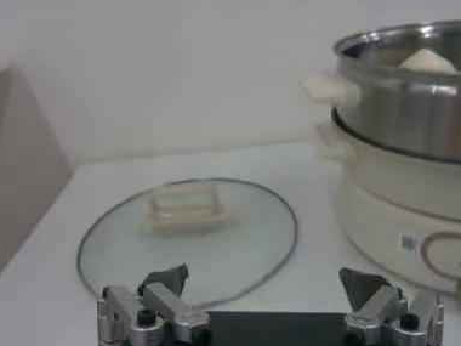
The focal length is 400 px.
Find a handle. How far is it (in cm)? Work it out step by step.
Pixel: (329, 90)
Edges: (303, 89), (359, 89)
Apparent span = 359 - 303 = 56 px
Real span ~ 5.5 cm
Depth = focal length * real span / apparent span = 400 * 5.5 / 56 = 39.3 cm
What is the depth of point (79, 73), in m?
0.678
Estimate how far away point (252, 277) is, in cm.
43.7
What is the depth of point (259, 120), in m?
0.734
